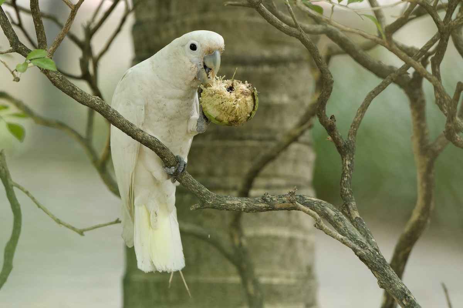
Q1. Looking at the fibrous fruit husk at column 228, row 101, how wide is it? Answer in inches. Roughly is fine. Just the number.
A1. 3

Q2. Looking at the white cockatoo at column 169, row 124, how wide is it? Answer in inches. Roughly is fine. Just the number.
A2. 4

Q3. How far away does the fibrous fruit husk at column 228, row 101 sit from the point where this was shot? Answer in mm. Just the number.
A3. 752

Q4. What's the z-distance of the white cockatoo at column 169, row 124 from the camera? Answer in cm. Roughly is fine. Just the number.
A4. 85

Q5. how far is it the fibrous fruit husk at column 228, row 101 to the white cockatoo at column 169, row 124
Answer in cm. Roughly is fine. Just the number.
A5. 13

